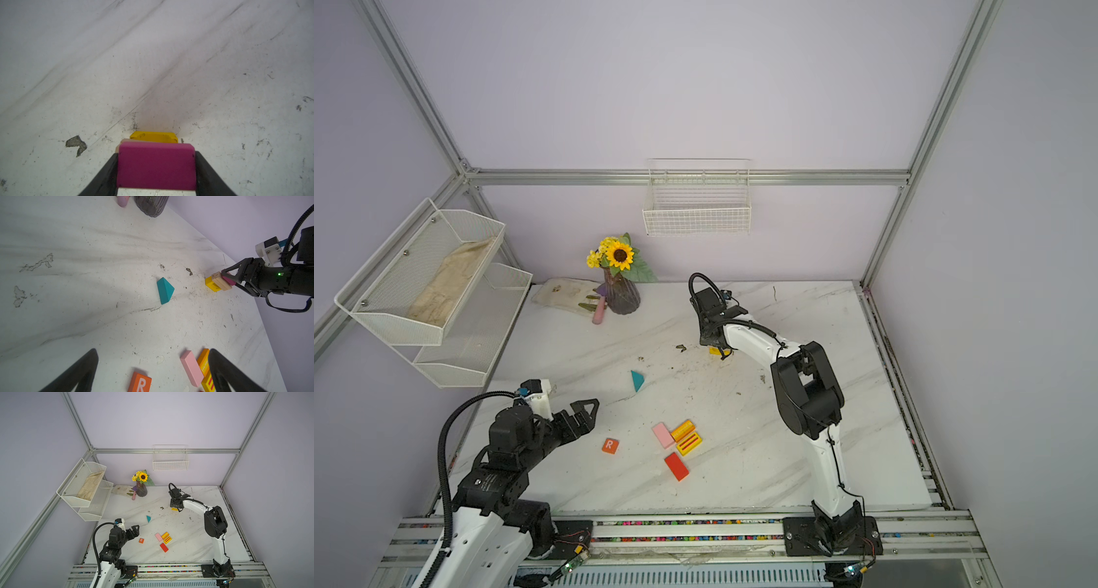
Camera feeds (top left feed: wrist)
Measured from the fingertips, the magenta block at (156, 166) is 0.009 m away.
